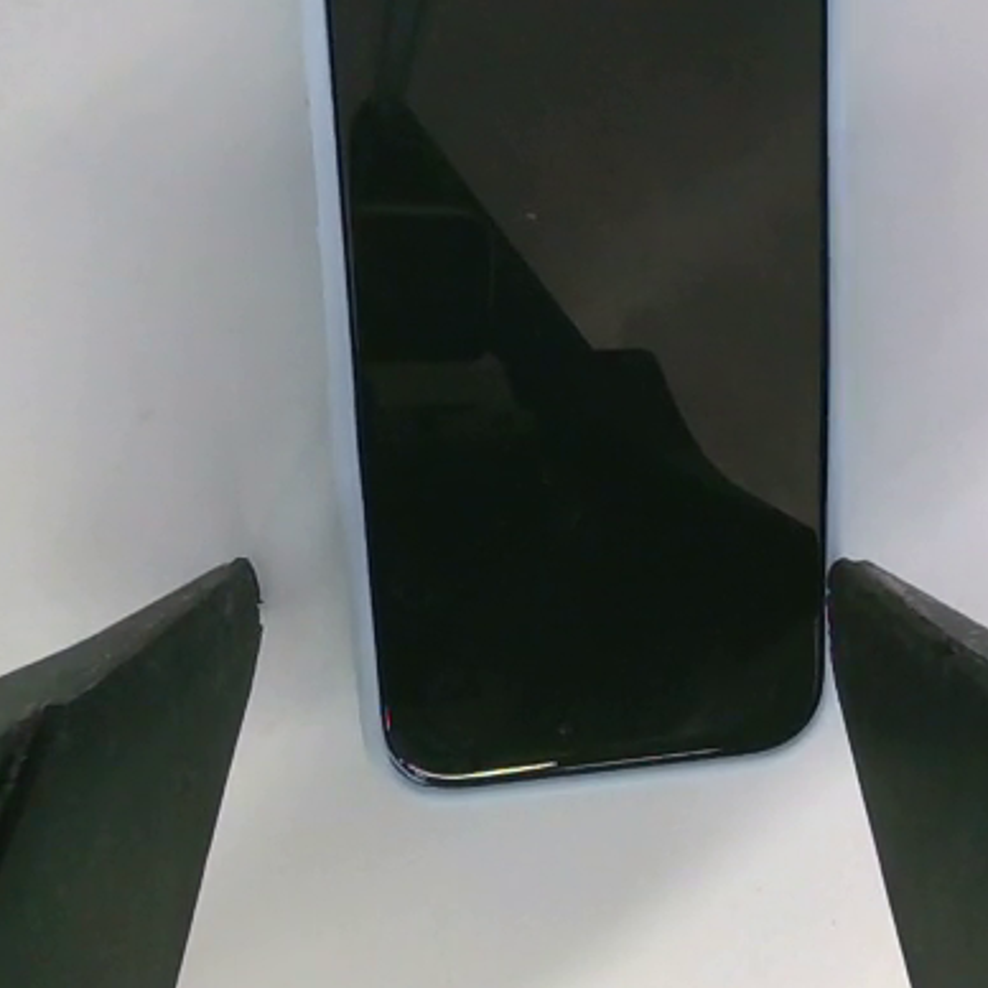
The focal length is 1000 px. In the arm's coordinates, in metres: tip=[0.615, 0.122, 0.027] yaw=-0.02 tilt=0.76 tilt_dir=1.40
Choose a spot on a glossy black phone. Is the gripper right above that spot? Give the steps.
Glossy black phone: pixel (576, 34)
Where the gripper would land: (534, 583)
Offset right in the image ~ 0.006 m
Offset up in the image ~ 0.079 m
Image right, in the arm's axes = (cos(yaw), sin(yaw)) = (cos(-0.02), sin(-0.02)) = (1.000, -0.020)
Image up, in the arm's axes = (-sin(yaw), cos(yaw)) = (0.020, 1.000)
Move = offset right * image right + offset up * image up = 0.006 * (1.000, -0.020) + 0.079 * (0.020, 1.000) = (0.008, 0.079) m
New position = tip + move = (0.615, 0.122) + (0.008, 0.079) = (0.623, 0.201) m
Distance to move = sqrt(0.008**2 + 0.079**2) = 0.079 m
Lined up (within 0.02 m)? 0.079 >= 0.02, so no
